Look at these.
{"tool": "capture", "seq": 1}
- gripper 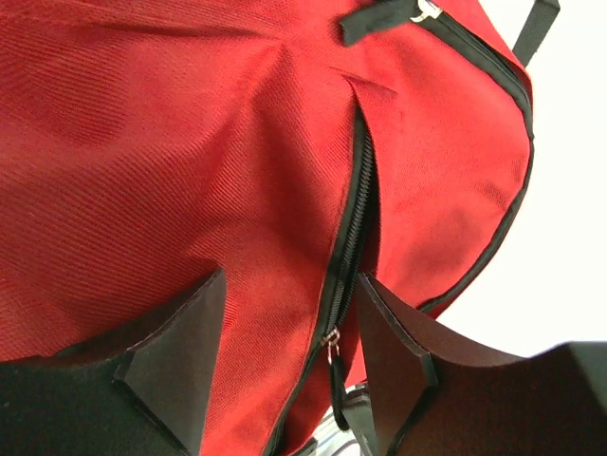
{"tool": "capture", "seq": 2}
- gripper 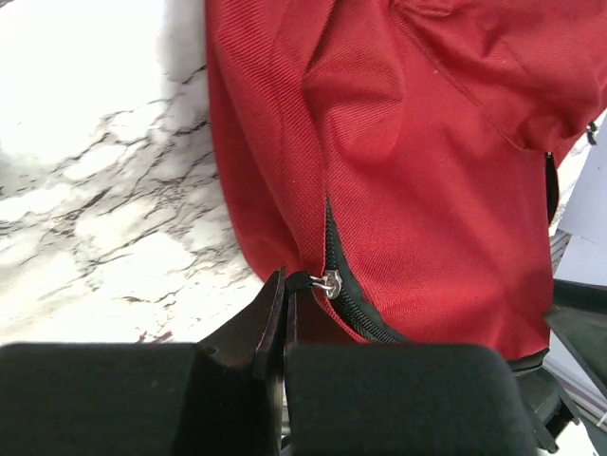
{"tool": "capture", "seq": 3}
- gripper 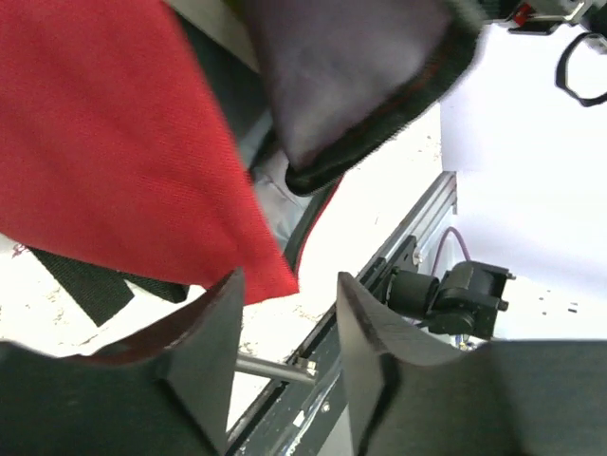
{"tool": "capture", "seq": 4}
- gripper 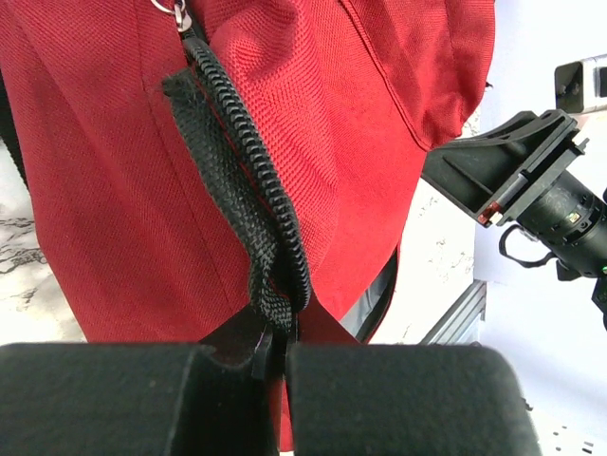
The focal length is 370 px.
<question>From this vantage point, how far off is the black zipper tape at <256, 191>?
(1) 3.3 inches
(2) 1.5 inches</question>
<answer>1</answer>
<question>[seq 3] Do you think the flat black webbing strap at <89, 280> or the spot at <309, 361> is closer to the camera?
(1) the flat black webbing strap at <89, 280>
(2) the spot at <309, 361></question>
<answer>1</answer>
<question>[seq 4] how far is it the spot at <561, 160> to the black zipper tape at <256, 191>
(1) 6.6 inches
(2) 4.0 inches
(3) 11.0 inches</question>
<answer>3</answer>
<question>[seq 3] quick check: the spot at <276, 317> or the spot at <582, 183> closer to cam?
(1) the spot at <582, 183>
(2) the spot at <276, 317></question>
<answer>2</answer>
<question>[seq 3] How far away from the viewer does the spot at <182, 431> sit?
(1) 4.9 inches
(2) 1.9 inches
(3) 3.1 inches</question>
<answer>3</answer>
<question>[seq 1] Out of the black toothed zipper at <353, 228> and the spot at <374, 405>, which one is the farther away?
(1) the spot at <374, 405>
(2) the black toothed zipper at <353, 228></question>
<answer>2</answer>
